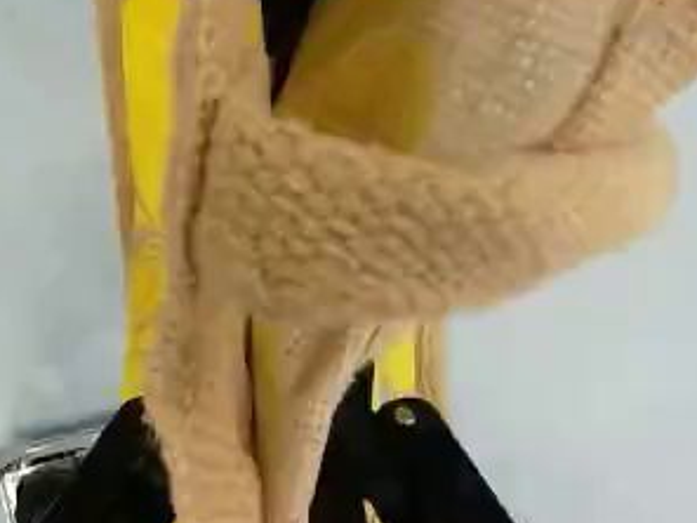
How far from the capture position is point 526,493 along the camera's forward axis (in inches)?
54.12

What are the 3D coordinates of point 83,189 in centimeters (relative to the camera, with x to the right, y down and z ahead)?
(-42.7, -11.4, 86.1)

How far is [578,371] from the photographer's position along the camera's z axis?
1318 mm

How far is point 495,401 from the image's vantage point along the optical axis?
4.166ft

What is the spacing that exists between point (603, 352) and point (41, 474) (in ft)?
3.666

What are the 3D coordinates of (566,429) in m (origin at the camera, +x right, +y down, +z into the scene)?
(0.458, 0.351, 1.357)

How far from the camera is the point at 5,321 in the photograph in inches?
34.94

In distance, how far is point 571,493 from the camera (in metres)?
1.419

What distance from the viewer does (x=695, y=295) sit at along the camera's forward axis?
4.477 ft

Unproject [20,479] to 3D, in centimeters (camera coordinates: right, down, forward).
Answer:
(-51.8, 34.2, 88.9)

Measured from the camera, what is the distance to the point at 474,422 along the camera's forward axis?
1.269 meters

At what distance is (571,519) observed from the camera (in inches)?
56.79

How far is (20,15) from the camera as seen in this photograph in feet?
2.457
